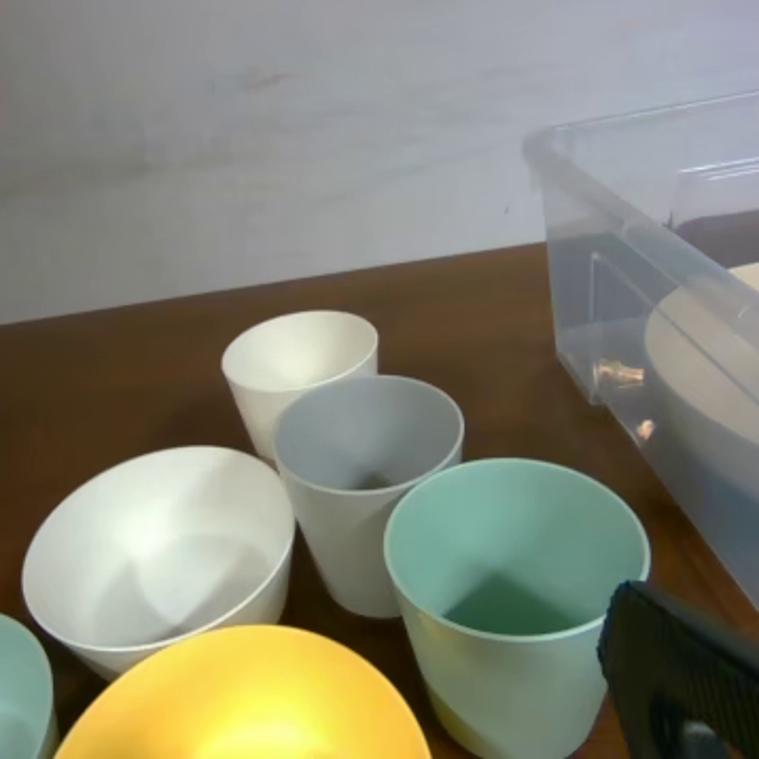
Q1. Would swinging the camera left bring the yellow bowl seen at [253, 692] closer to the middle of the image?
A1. Yes

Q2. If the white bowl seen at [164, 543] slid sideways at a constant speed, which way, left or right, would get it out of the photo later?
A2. Right

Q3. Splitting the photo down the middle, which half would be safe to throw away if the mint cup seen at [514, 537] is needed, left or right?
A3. Left

